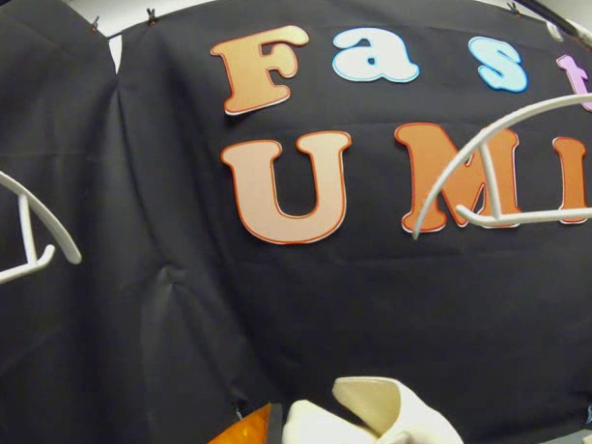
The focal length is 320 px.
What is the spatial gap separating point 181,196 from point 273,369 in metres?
0.755

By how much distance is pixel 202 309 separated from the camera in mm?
968

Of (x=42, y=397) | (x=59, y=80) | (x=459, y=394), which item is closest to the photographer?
(x=42, y=397)

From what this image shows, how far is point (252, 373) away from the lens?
39.45 inches

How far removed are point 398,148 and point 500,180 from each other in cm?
31.8

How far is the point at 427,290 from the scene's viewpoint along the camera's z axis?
80.2 cm

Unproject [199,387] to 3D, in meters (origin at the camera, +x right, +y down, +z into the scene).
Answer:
(-0.320, 0.611, 0.845)

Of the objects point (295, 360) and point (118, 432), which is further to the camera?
point (295, 360)

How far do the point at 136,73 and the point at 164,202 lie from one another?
23.78 inches

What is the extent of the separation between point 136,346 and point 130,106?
0.917m

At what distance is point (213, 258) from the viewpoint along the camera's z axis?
1.000 metres

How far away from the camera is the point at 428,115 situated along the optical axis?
2.549 feet

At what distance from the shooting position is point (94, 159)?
76.0 cm

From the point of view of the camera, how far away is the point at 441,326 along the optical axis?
800mm

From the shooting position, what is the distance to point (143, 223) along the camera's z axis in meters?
0.926

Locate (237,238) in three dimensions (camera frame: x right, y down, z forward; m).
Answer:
(-0.183, 0.057, 0.946)

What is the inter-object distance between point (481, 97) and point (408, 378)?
103.0cm

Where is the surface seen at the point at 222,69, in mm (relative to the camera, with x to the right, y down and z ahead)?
(-229, -577, 879)

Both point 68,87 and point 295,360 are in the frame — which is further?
point 295,360

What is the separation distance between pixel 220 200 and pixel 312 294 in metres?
0.434

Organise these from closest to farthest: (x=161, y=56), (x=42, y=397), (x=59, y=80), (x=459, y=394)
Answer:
(x=42, y=397) < (x=59, y=80) < (x=459, y=394) < (x=161, y=56)

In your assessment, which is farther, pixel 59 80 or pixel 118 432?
pixel 59 80

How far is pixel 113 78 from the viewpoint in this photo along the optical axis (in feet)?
3.020
